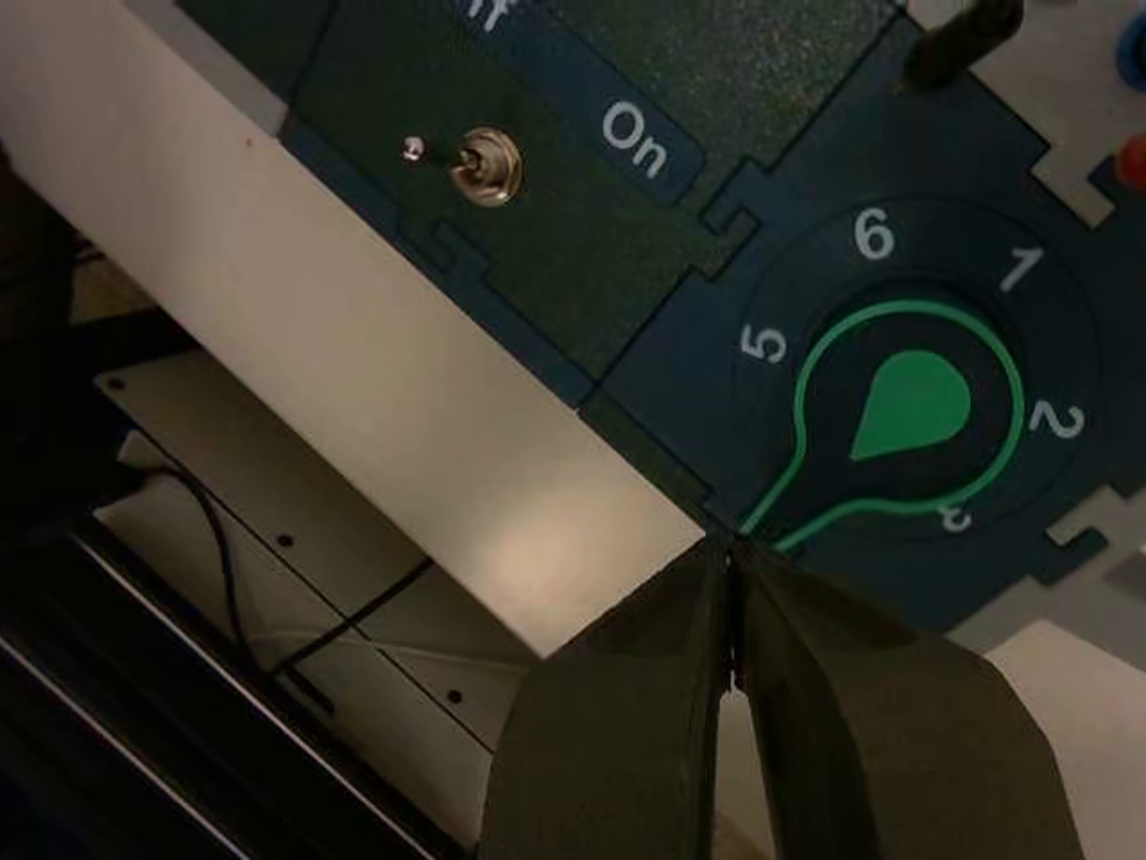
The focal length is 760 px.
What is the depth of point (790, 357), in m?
0.165
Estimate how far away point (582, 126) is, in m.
0.162
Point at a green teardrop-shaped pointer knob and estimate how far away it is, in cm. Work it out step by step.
Pixel: (901, 418)
Edges: (863, 410), (967, 386)
Size in the image = √((967 - 863)² + (410 - 386)²) = 107 px
Real size ≈ 1.9 cm
Distance from the camera = focal length · real size / size in the image = 760 · 1.9 / 107 = 13.5 cm
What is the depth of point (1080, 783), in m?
0.275
